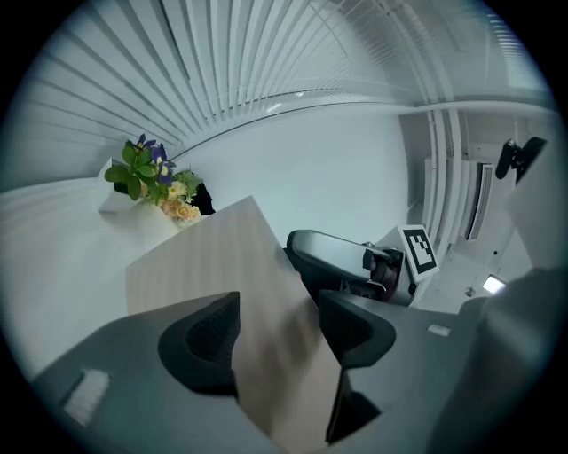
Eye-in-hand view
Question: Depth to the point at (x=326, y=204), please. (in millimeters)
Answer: about 892mm

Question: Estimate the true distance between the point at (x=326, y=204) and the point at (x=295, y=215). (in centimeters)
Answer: about 24.1cm

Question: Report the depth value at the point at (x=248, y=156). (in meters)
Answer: about 0.636m

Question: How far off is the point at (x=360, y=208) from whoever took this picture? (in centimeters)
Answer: about 102.5cm

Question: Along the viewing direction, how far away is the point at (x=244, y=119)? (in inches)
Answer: about 13.4in

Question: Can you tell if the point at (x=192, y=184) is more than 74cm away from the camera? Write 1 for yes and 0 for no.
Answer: 0

